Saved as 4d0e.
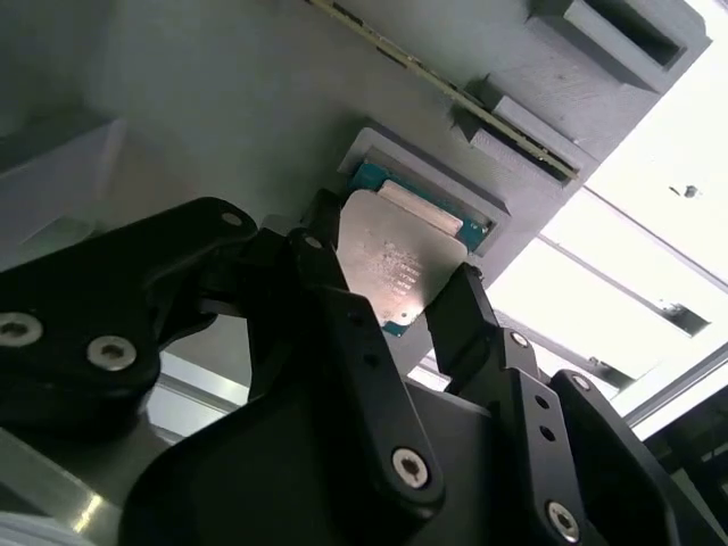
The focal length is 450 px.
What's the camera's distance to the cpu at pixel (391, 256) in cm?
Approximately 14.4 cm.
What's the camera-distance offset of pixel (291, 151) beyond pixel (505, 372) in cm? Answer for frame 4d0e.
Approximately 4.8 cm.
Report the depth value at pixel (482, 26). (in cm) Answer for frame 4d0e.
Approximately 12.8 cm.
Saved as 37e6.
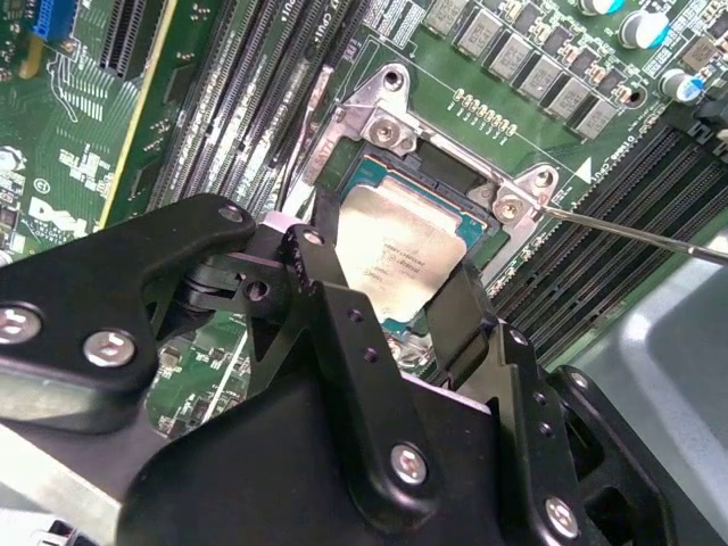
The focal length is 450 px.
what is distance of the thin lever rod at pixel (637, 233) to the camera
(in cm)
Approximately 14.1 cm.
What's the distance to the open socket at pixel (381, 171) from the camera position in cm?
Approximately 13.5 cm.
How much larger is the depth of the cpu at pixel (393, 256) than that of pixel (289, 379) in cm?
Approximately 6.9 cm.
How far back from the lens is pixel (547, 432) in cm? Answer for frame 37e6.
Approximately 8.5 cm.
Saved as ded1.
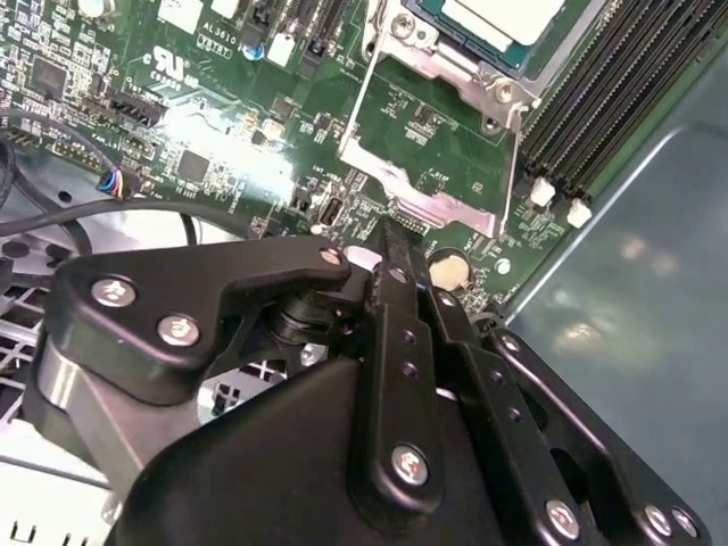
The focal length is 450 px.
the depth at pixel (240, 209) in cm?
Approximately 20.0 cm.
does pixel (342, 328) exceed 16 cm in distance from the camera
No.
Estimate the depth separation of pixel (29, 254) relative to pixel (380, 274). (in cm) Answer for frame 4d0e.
Approximately 2.8 cm.
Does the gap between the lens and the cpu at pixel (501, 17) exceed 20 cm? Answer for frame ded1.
No.
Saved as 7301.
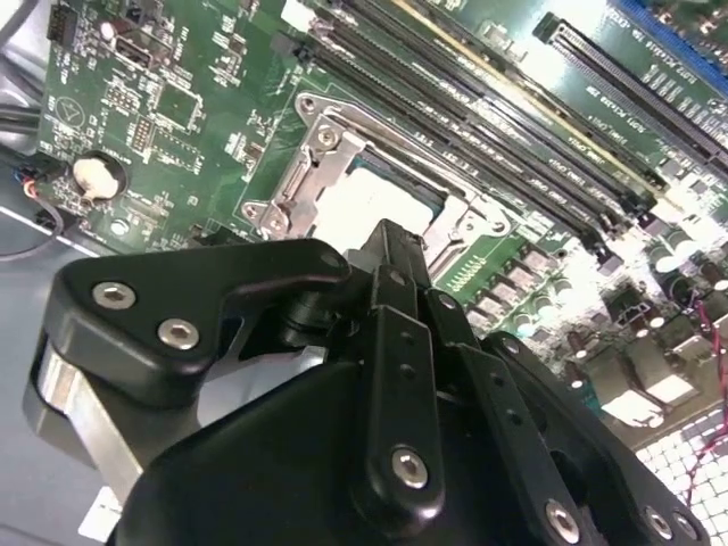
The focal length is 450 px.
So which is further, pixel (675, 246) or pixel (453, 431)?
Pixel (675, 246).
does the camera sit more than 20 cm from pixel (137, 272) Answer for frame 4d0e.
No.
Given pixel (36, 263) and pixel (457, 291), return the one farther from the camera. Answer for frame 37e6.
Pixel (457, 291).
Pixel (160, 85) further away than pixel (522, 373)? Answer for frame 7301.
Yes.
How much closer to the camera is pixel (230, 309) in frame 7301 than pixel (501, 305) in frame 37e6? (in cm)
8.0 cm.
